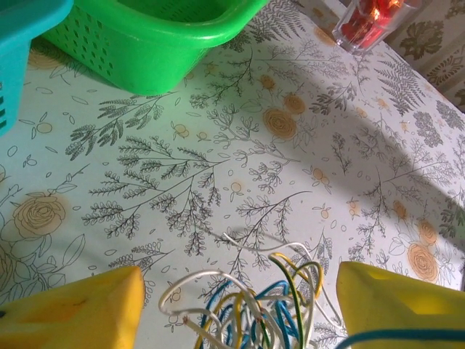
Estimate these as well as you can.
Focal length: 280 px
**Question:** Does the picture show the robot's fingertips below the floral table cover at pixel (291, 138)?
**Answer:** Yes.

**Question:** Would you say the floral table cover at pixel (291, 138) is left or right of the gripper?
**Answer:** The floral table cover at pixel (291, 138)? right.

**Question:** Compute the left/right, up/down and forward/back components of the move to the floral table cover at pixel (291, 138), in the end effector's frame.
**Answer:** Move 2.2 inches right, 0.9 inches down and 8.3 inches forward.

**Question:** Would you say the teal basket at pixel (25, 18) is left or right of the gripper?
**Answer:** The teal basket at pixel (25, 18)? left.

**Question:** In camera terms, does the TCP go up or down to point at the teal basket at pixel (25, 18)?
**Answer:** Go up.

